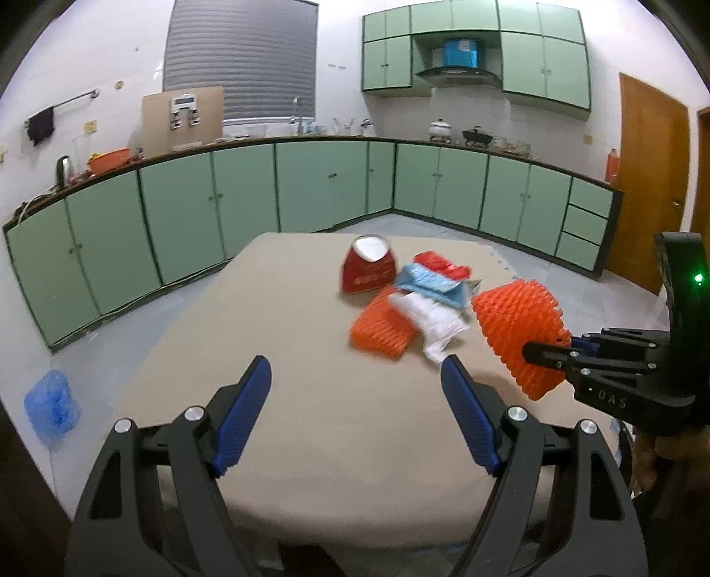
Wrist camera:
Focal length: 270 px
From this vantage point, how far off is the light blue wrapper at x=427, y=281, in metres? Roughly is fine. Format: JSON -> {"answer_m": 0.38}
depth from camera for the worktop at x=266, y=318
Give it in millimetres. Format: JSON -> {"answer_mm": 354}
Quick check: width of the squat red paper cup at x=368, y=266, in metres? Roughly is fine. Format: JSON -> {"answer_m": 0.08}
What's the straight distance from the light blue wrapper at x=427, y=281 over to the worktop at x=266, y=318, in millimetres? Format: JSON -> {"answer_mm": 229}
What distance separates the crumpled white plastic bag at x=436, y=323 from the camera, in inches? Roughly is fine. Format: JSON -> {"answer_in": 12}
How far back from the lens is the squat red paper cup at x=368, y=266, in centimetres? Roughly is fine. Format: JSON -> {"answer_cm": 38}
